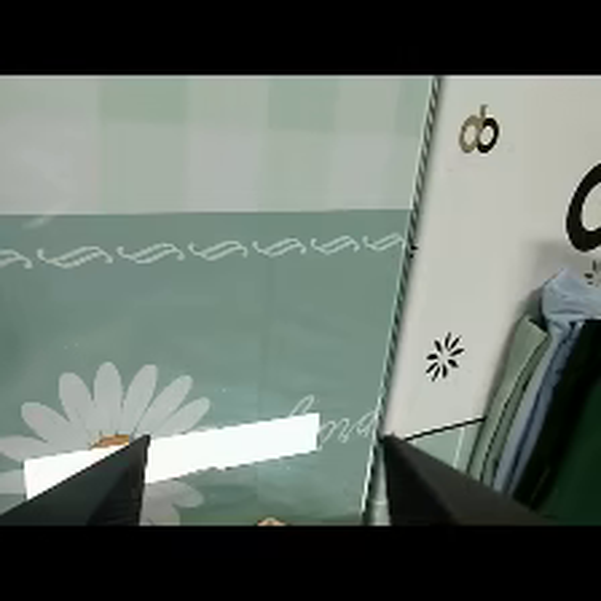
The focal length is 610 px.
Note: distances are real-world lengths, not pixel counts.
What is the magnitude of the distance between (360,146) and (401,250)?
2.86 inches

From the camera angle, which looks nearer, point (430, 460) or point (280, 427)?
point (430, 460)

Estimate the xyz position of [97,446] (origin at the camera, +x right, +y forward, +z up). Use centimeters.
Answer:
(-8.6, 32.5, -5.9)

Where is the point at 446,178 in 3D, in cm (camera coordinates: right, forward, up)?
(10.9, 36.3, 9.2)

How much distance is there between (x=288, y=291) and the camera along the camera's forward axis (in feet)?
1.146

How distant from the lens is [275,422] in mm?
380

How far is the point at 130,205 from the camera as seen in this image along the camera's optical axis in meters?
0.287

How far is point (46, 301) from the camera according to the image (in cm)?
28.4

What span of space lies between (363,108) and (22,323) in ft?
0.676

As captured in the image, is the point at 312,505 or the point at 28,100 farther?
the point at 312,505

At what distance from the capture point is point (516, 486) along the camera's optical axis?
0.448m

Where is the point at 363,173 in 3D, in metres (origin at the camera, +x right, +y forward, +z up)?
(0.057, 0.344, 0.090)

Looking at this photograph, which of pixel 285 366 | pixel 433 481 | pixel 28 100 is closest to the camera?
pixel 433 481

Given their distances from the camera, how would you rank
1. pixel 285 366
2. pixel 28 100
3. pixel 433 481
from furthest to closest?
pixel 285 366 > pixel 28 100 > pixel 433 481

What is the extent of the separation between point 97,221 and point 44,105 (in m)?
0.053

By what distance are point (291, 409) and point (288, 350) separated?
4.1 centimetres

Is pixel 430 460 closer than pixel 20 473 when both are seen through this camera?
Yes

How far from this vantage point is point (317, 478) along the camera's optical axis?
418mm

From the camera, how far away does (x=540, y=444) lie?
0.432 metres

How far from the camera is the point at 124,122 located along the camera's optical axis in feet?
0.894

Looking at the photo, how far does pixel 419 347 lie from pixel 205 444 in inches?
6.11

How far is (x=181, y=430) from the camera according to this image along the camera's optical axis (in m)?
0.348

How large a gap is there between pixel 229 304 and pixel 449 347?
171 mm
